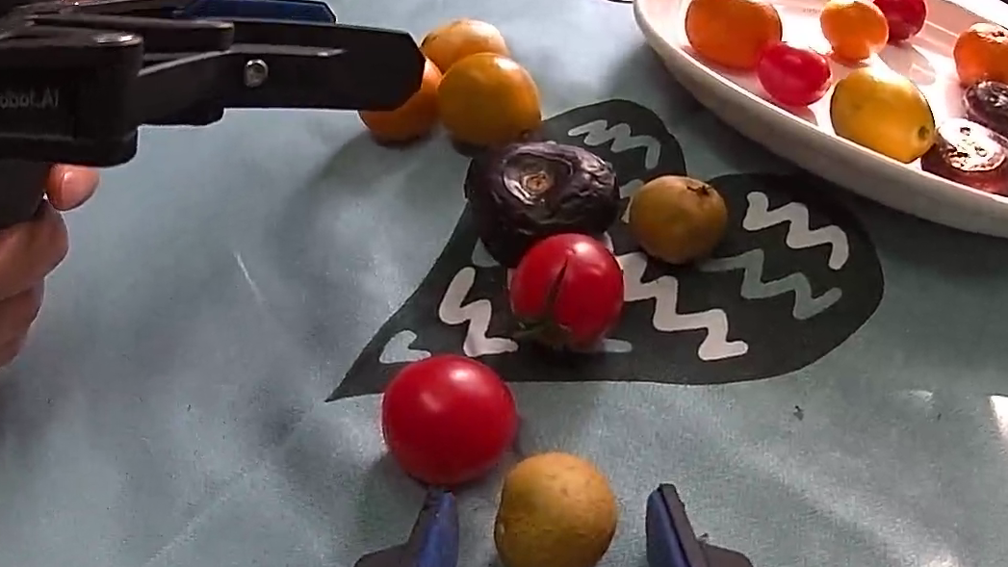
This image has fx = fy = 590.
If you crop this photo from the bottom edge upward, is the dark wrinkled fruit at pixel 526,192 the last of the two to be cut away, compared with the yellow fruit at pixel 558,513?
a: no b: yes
b
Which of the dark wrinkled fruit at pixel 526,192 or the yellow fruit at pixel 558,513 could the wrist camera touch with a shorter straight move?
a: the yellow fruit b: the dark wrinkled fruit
a
